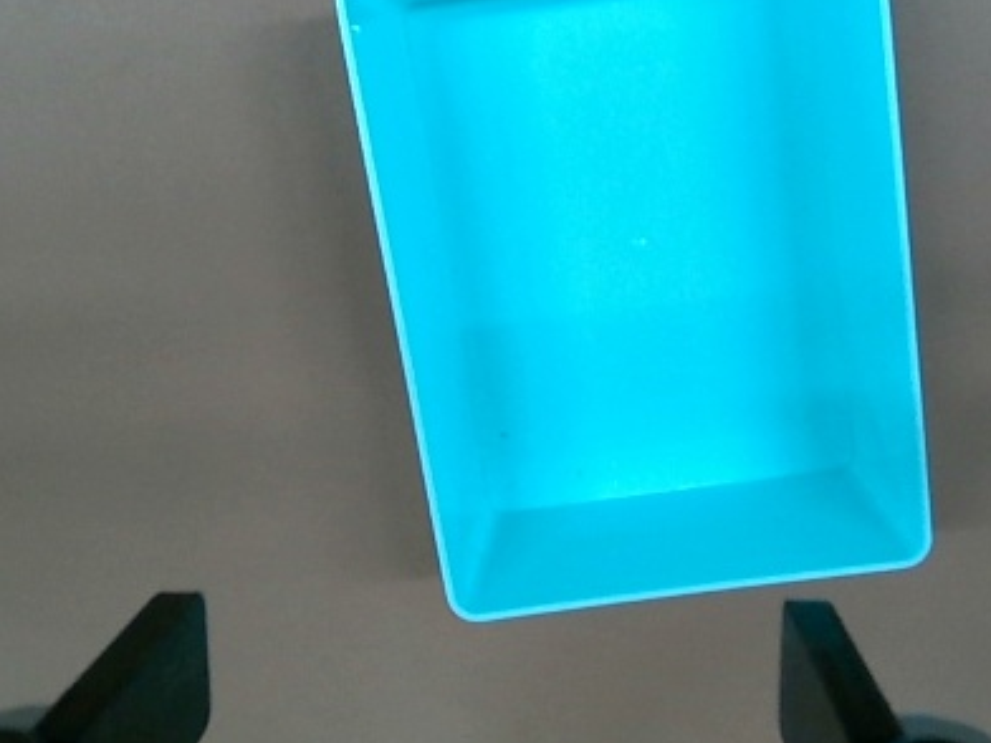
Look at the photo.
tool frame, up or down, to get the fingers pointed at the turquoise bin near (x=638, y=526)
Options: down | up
down

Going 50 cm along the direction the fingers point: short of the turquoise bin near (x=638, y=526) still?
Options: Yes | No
No

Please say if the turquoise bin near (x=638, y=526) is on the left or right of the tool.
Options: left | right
right

